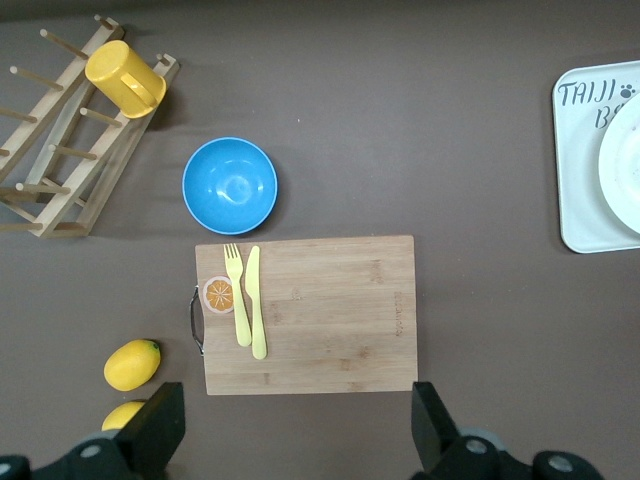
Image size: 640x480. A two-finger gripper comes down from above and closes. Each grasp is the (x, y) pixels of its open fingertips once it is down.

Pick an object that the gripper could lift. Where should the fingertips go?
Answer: [[119, 340], [152, 385]]

